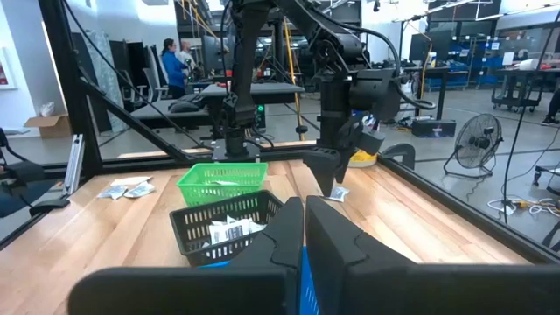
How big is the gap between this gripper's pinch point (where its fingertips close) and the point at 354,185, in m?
0.516

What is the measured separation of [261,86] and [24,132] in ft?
13.752

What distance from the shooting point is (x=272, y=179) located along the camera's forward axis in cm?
64.7

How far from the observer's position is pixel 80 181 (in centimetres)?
68.1

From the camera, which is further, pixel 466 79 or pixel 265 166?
pixel 466 79

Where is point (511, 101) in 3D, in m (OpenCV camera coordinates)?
(3.122, -0.768, 3.757)

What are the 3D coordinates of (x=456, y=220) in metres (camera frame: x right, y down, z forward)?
(0.291, 0.101, 0.460)

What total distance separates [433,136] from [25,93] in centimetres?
530.5

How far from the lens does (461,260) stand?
0.368 meters

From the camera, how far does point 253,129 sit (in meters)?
0.785

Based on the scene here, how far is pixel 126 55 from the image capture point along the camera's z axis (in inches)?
151.57

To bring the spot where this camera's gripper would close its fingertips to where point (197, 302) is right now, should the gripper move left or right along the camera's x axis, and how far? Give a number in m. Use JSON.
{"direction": "left", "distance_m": 0.021}

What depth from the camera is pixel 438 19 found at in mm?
3916

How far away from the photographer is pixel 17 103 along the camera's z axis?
3.755 meters

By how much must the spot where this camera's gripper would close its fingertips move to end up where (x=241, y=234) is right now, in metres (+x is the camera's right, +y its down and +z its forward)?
(-0.061, 0.085, 0.277)

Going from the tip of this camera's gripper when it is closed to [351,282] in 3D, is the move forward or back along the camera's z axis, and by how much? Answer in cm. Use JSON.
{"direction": "back", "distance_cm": 5.3}

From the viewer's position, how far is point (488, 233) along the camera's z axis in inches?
16.57

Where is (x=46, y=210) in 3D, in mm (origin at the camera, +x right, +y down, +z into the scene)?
(-452, 102, 544)

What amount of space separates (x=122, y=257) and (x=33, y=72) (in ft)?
15.641

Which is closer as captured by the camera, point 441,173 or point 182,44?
point 441,173

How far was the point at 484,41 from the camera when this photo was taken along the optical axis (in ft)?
13.273

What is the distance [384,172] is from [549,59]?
4283 mm

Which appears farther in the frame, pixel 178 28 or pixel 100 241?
pixel 178 28

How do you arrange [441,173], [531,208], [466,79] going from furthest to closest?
[466,79]
[441,173]
[531,208]

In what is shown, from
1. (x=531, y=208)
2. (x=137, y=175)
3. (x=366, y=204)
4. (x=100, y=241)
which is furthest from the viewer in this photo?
(x=531, y=208)

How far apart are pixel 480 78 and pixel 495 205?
10.608 feet

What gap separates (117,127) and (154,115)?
3476mm
